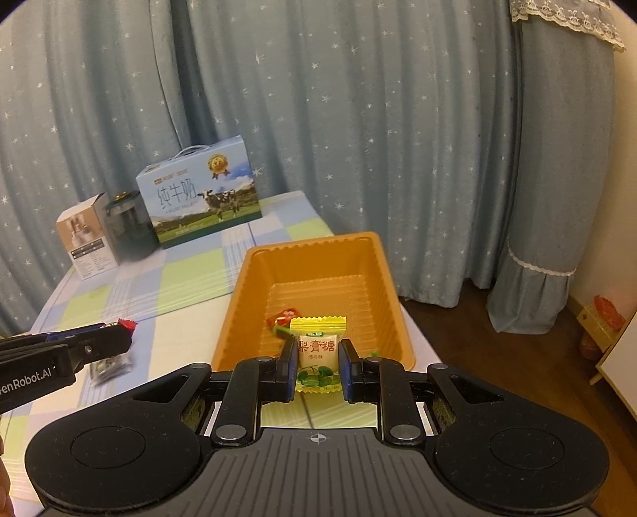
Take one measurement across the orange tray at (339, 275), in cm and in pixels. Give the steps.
Physical size ≈ 21.5 cm
Edge pixels: (230, 301), (398, 300)
Size in pixels = √((398 - 230)² + (301 - 300)²) = 168 px
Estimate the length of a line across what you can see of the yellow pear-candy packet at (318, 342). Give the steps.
Physical size ≈ 3.7 cm
Edge pixels: (318, 316), (318, 392)
Size in pixels = 392 - 316 = 76 px
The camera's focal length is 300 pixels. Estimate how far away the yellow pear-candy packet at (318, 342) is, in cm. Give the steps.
Distance = focal length · physical size / size in pixels = 300 · 3.7 / 76 = 14.6 cm
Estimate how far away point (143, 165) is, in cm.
78.1
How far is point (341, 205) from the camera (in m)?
1.004
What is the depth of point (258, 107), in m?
0.757
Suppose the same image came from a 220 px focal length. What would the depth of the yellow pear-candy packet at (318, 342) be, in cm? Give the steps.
Distance = focal length · physical size / size in pixels = 220 · 3.7 / 76 = 10.7 cm
